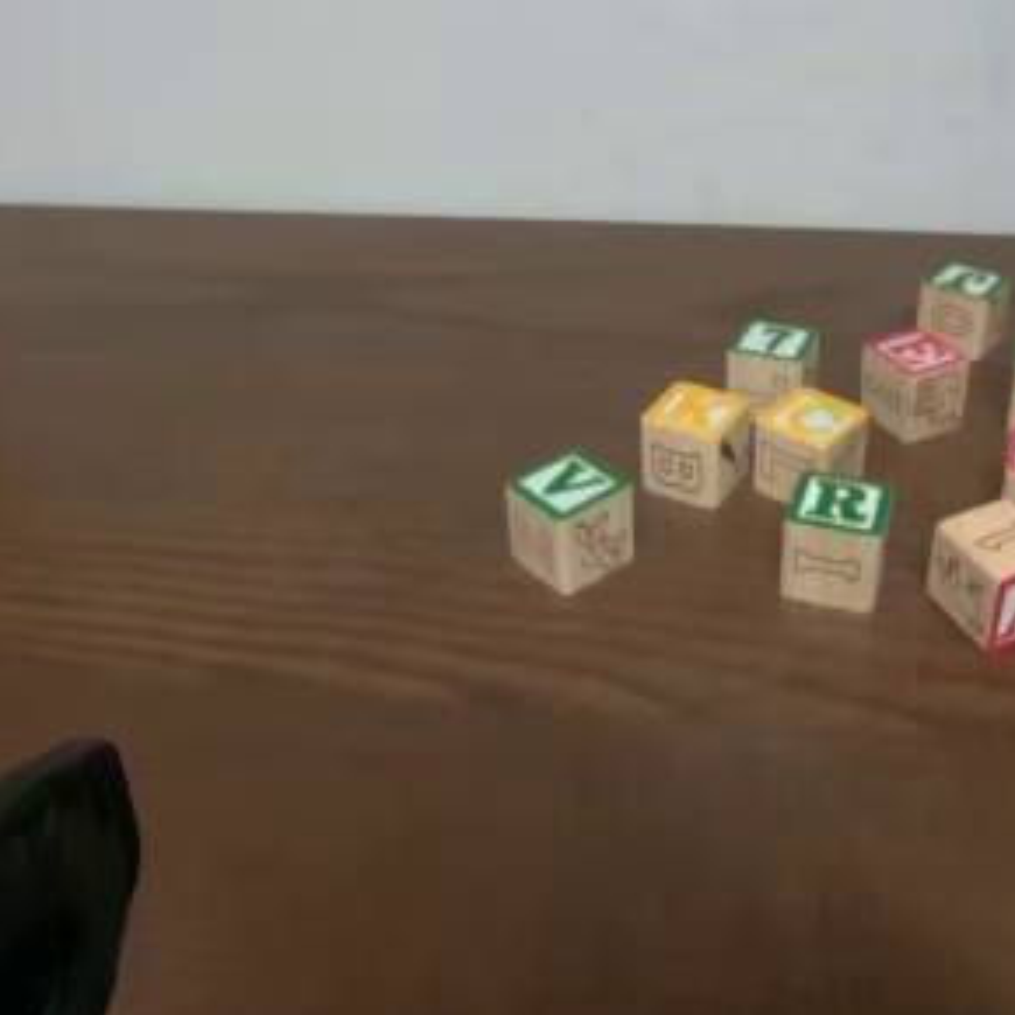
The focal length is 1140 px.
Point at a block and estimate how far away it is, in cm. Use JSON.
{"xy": [575, 491], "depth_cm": 36.3}
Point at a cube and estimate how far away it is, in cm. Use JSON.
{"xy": [1002, 565], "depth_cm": 32.9}
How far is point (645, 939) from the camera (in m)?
0.26
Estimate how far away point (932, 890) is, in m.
0.27
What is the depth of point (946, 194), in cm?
60.6
